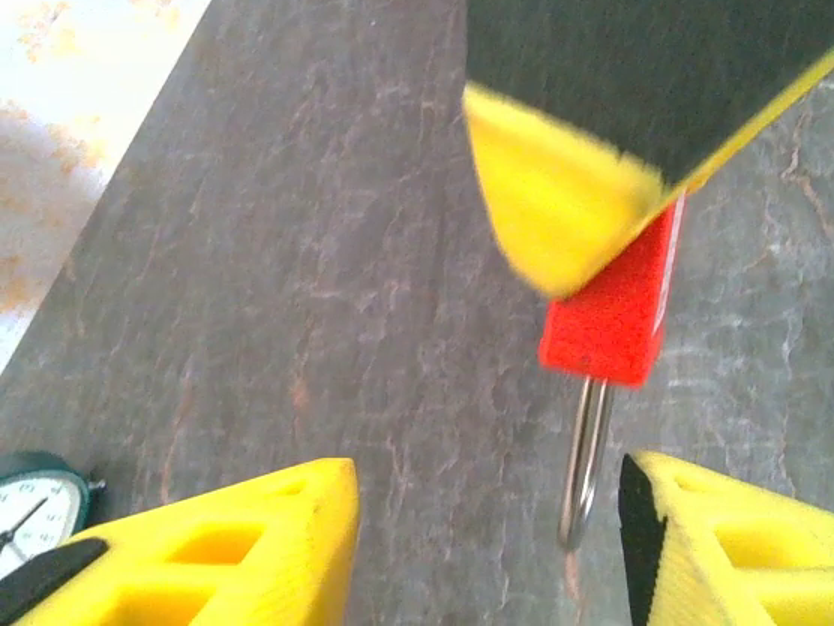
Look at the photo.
How far is the dark green alarm clock from the tool's pointing line, up or down, in the wrist camera image?
A) up: 21.1cm B) down: 21.1cm
=> B
what's the forward distance to the dark green alarm clock from the fingertips along the gripper's axis
A) 18.8cm B) 12.7cm C) 27.8cm
=> A
How far do I need to slide sideways to line up with the dark green alarm clock?
A) left: 26.6cm B) right: 26.6cm
=> A
